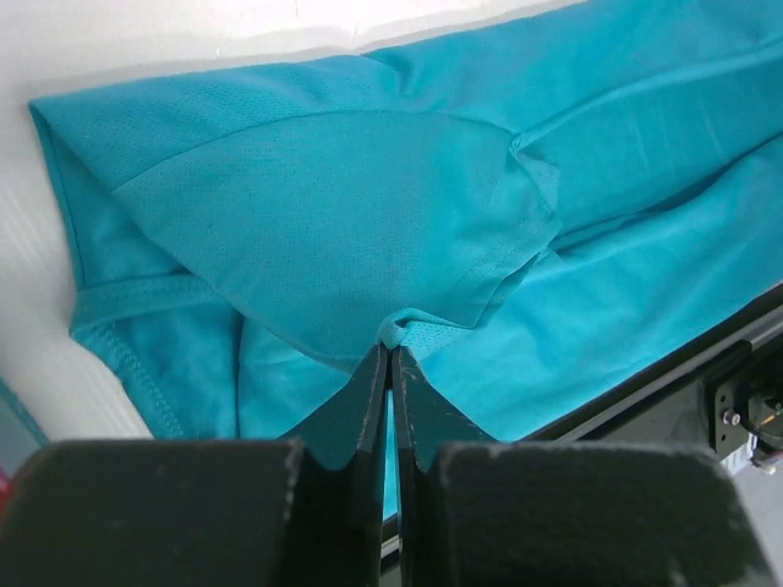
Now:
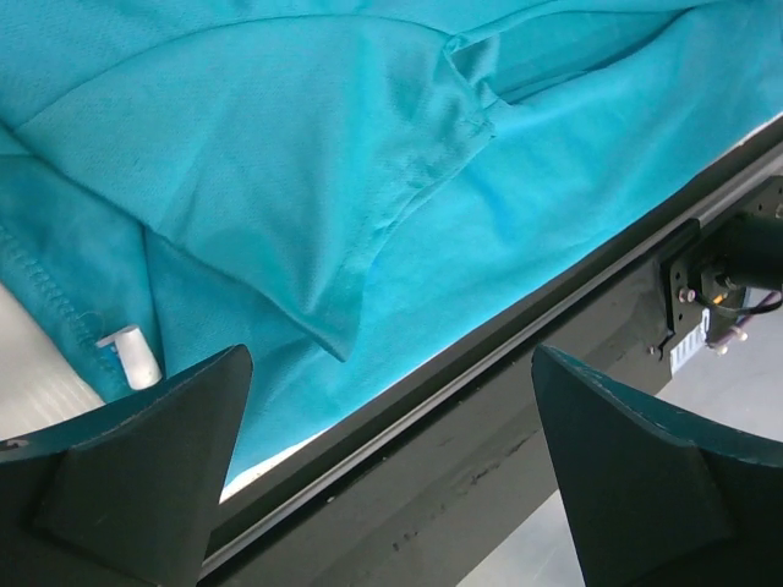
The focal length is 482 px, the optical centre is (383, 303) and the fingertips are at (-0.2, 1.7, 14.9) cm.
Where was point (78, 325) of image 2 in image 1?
[178, 433]
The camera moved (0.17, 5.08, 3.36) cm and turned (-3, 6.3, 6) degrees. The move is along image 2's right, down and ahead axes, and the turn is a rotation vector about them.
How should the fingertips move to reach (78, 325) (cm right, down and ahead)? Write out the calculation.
Same point in image 1: (178, 433)
Lens distortion: small
Without the rotation = (178, 433) rotated by (3, -6.3, -6) degrees = (130, 437)
Disparity in y = 437 − 325 = 112 px
Pixels from centre = 437 − 303 = 134 px
Depth = (focal length × move down − pixels from centre × move ahead) ÷ disparity = (482 × 5.08 − 134 × 3.36) ÷ 112 = (2448.56 − 450.24) ÷ 112 = 1998.32 ÷ 112 = 17.8 cm
Right of the camera = (x − centre x) × depth ÷ focal length = (78 − 383) × 17.8 ÷ 482 = -11.3 cm
Down from the camera = (y − centre y) × depth ÷ focal length = (325 − 303) × 17.8 ÷ 482 = 0.8 cm
Offset = (right, down, depth) − fingertips = (-11.3, 0.8, 17.8) − (-0.2, 1.7, 14.9) = (-11.1, -0.9, 2.9) cm
Between the fingers? no
